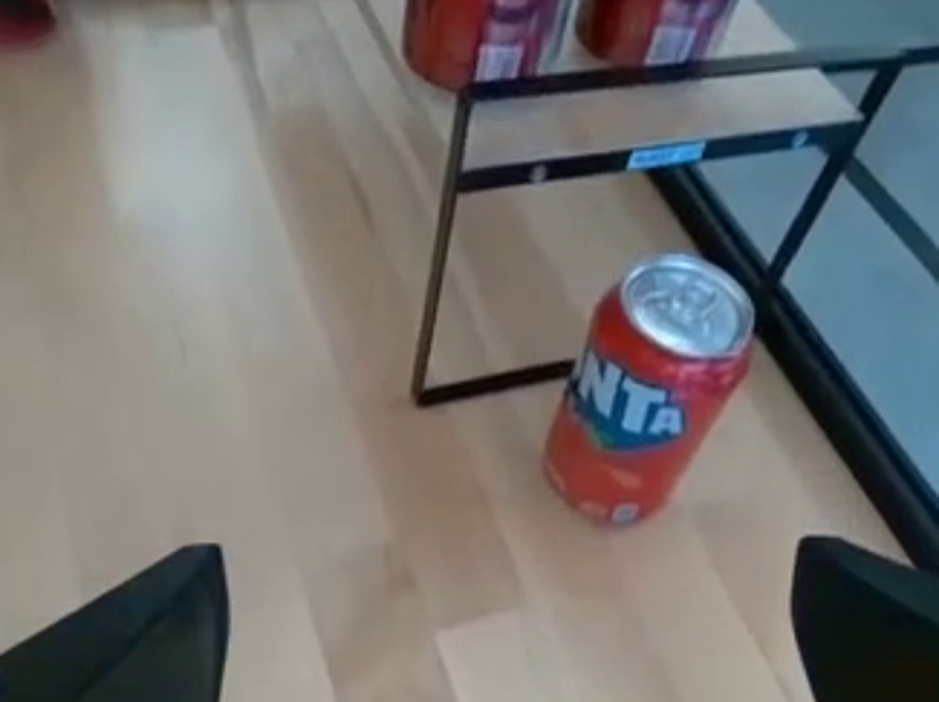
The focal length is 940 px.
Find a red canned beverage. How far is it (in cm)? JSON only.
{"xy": [665, 362], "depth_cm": 36.0}
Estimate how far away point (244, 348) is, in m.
0.489
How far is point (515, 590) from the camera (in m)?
0.424
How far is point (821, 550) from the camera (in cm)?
10.2
